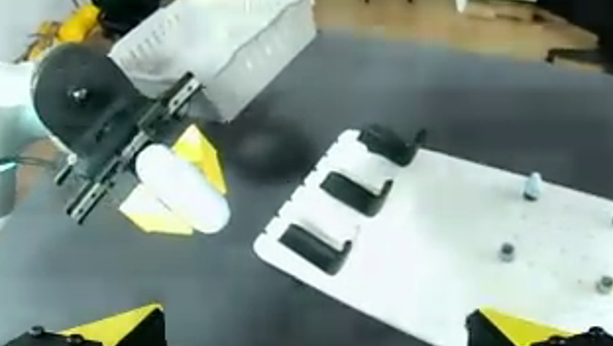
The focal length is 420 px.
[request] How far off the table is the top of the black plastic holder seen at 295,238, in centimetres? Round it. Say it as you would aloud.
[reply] three centimetres
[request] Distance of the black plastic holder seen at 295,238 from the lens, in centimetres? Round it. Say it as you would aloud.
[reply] thirty-two centimetres
